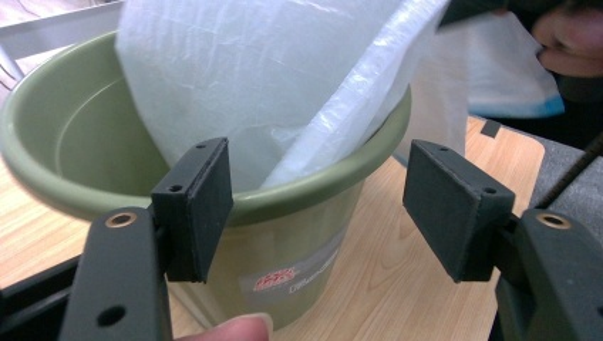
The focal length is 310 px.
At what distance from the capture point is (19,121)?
0.146 metres

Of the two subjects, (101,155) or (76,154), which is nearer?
(76,154)

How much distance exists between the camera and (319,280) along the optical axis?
23.2 centimetres

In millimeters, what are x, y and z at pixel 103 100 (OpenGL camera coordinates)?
(-142, 51, -220)

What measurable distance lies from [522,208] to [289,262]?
12.76 inches

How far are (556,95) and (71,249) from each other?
17.19 inches

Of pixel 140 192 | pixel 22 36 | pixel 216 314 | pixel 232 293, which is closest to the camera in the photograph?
pixel 232 293

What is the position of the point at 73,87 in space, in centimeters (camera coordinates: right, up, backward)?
(-14.7, 5.4, -19.7)

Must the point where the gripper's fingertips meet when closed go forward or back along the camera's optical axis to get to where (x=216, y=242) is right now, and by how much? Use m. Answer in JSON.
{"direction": "back", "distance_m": 0.018}

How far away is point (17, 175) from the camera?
0.122 metres

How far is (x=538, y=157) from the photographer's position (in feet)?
1.391

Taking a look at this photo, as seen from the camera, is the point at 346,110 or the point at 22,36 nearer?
the point at 346,110

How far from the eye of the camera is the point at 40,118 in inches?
6.56

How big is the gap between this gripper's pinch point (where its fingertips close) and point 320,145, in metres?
0.021

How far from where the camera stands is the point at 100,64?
21.5 cm

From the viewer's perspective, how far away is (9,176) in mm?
389

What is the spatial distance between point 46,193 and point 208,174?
0.079 meters

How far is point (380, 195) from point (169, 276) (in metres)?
0.323

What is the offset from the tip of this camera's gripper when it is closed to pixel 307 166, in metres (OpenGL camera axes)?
(-0.002, -0.003, -0.020)

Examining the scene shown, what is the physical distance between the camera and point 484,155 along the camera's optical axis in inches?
16.70

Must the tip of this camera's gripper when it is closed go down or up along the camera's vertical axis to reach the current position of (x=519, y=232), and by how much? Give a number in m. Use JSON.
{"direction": "down", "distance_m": 0.018}

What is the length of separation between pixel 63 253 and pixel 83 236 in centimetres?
2.3

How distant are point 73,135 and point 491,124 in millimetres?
525

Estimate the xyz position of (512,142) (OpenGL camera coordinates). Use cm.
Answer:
(30.6, 4.0, -44.4)

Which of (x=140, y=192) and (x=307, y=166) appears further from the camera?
(x=140, y=192)

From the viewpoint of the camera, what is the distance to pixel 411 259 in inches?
12.27

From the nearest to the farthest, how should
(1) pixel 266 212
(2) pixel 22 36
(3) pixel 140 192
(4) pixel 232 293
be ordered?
1. (1) pixel 266 212
2. (4) pixel 232 293
3. (3) pixel 140 192
4. (2) pixel 22 36
